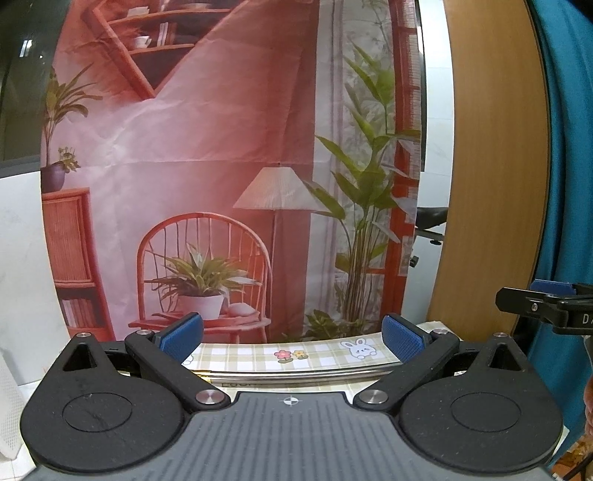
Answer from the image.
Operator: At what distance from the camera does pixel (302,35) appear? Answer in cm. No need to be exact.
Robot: Its depth is about 64 cm.
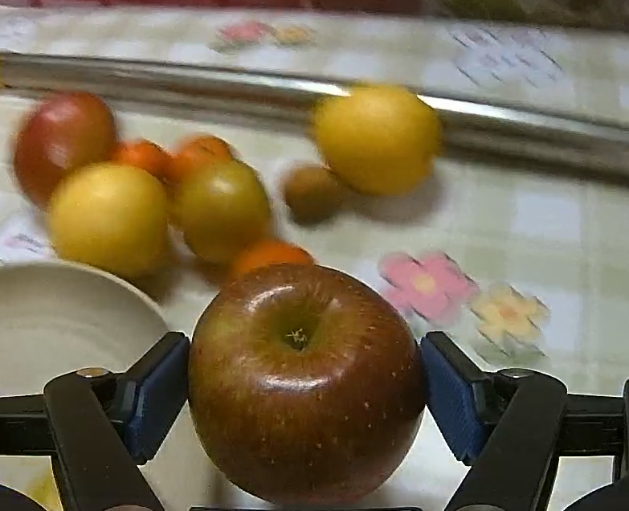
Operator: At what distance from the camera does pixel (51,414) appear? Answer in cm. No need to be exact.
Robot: Its depth is about 8 cm.
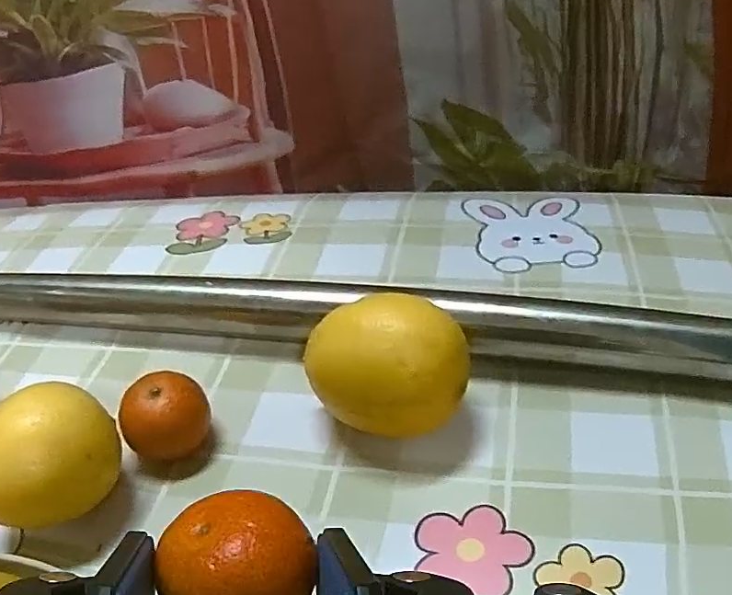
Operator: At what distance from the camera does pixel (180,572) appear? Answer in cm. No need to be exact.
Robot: Its depth is about 12 cm.
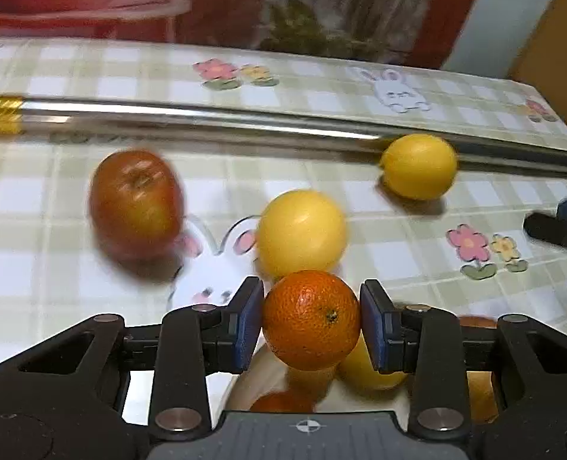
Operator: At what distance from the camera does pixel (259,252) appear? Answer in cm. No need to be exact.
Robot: Its depth is about 26 cm.
